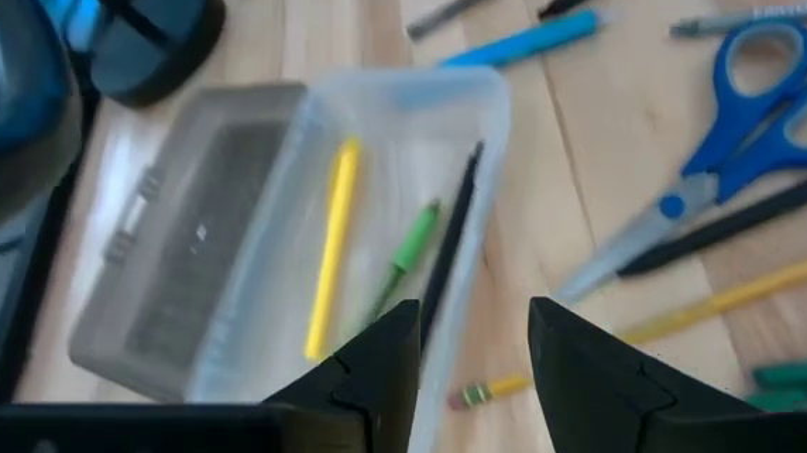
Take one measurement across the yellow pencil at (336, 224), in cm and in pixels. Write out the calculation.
Real span ≈ 13.8 cm
Endpoints: (314, 359), (350, 139)
Apparent span = √((350 − 314)² + (359 − 139)²) = 223 px
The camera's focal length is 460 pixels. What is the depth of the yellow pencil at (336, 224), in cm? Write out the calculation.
Depth = focal length × real span ÷ apparent span = 460 × 13.8 ÷ 223 = 28.5 cm
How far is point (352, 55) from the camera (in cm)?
35.4
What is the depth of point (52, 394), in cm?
34.4
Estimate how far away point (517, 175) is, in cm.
25.7
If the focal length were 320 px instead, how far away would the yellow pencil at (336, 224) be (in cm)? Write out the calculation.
Depth = focal length × real span ÷ apparent span = 320 × 13.8 ÷ 223 = 19.8 cm
